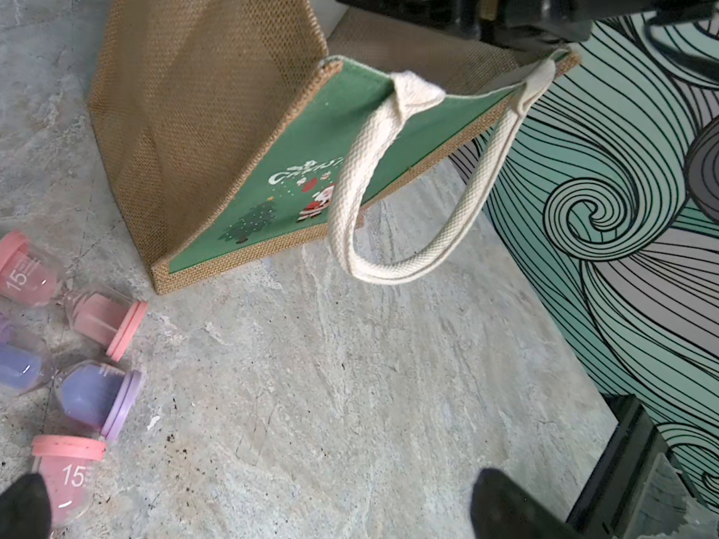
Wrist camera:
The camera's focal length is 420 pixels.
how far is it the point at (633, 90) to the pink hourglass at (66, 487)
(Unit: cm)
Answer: Around 70.1cm
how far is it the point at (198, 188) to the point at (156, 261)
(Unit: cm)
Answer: Around 8.7cm
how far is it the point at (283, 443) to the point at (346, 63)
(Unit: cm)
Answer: Around 28.0cm
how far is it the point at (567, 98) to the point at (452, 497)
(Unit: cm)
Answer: Around 50.0cm
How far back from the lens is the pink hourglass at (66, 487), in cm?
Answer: Around 21.0cm
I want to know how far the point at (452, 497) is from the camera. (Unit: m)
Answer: Around 0.433m
